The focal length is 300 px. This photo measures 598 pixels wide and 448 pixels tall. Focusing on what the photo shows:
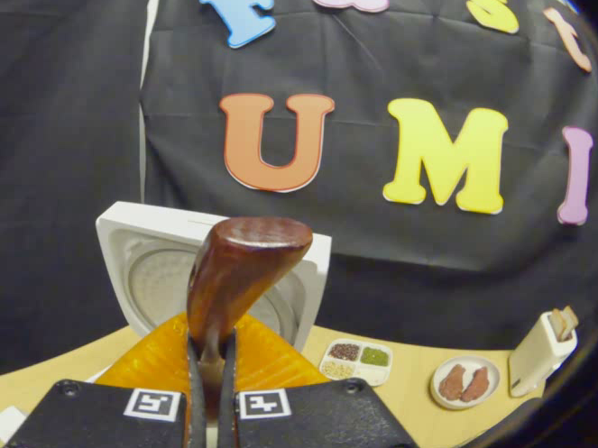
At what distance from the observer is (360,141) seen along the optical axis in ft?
2.40

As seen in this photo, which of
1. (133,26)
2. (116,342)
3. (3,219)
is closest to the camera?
(116,342)

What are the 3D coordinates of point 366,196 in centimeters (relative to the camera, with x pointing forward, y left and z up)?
(75.3, -18.2, 7.5)

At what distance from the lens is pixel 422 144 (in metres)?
0.70

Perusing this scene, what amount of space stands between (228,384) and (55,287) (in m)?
1.17

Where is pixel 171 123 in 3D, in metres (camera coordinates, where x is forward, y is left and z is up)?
(0.724, 0.349, 0.325)

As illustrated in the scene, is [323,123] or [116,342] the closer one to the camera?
[116,342]

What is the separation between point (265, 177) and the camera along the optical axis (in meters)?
0.77

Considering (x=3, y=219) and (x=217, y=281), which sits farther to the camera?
(x=3, y=219)

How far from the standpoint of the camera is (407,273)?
745mm

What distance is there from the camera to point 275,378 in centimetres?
8.7

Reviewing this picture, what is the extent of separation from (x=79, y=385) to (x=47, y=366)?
589mm

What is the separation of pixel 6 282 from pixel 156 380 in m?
1.10

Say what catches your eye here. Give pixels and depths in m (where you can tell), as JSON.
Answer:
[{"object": "sectioned tray", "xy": [357, 359], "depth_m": 0.589}, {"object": "small plate", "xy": [464, 381]}, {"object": "table", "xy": [58, 372], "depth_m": 0.350}, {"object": "chopstick holder", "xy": [540, 350]}, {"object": "wooden spoon", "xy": [227, 291], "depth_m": 0.085}]

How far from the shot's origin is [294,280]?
222mm

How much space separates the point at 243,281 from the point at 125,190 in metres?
0.85

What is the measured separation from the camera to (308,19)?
643 millimetres

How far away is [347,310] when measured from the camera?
806mm
